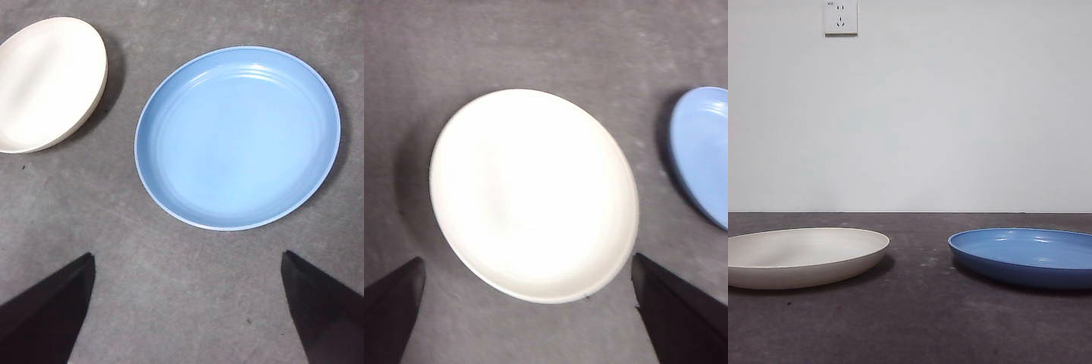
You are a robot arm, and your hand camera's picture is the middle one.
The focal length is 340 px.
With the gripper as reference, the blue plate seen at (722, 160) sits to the right.
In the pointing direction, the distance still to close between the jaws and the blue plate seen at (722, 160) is 33 centimetres.
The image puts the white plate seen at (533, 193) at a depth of 35 centimetres.
